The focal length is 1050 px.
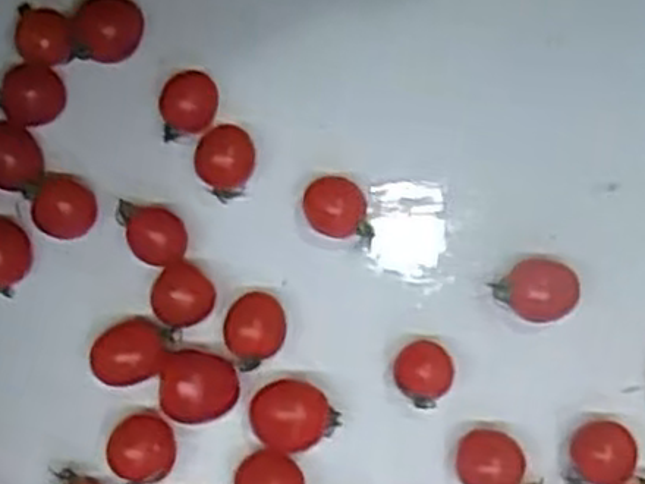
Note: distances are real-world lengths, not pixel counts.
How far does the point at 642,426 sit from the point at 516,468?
65mm

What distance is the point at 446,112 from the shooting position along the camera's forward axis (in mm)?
477

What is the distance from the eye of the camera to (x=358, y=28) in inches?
19.03

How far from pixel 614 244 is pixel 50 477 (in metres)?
0.264

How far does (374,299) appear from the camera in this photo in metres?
0.461

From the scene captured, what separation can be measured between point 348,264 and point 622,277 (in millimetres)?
121

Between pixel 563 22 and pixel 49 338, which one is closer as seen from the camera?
pixel 49 338

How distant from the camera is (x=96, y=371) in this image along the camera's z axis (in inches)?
16.94

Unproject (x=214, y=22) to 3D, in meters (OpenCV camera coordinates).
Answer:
(-0.050, -0.101, 0.481)

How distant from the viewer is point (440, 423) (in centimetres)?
45.1

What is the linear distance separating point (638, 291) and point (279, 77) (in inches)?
7.30

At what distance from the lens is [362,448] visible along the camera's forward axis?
17.63 inches

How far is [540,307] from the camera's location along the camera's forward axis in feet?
1.459

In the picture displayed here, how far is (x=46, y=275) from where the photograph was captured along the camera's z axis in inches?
17.58

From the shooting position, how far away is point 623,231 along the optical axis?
1.562ft

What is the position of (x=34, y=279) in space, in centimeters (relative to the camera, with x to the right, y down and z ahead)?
(-12.4, 1.6, 44.5)

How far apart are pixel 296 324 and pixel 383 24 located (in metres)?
0.144

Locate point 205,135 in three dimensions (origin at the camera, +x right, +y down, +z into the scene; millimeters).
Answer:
(-50, -46, 451)

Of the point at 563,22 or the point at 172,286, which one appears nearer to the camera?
the point at 172,286

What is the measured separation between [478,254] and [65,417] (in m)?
0.192
